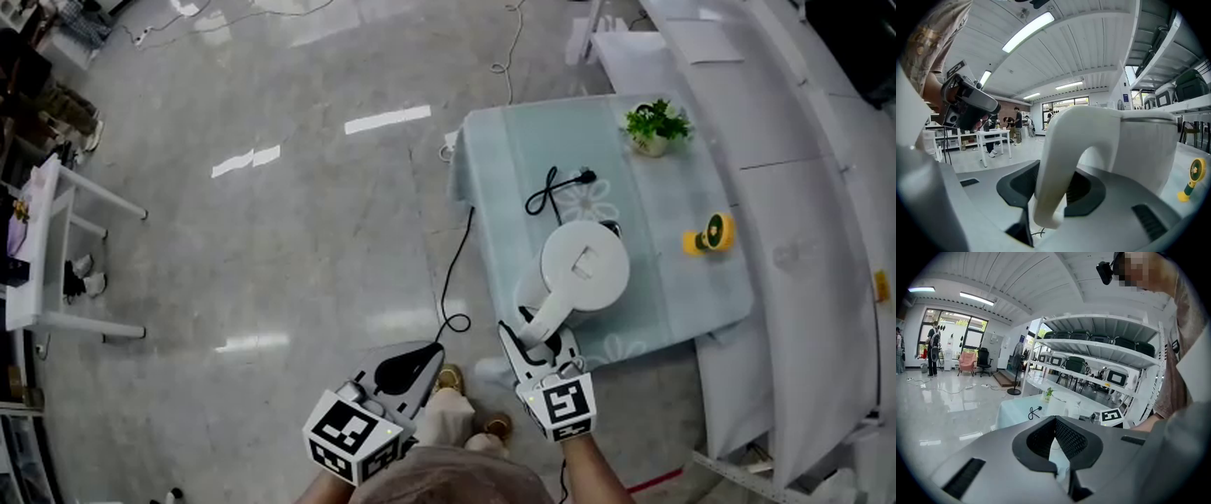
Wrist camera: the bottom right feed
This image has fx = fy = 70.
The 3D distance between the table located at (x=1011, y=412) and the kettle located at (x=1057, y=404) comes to 39.8cm.
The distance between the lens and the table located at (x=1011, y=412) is 46.3cm.
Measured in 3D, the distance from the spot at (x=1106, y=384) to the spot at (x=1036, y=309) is 315.6cm.
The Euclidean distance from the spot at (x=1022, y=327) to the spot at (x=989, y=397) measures 440.4cm.
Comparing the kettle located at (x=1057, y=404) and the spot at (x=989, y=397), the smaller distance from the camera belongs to the kettle located at (x=1057, y=404).
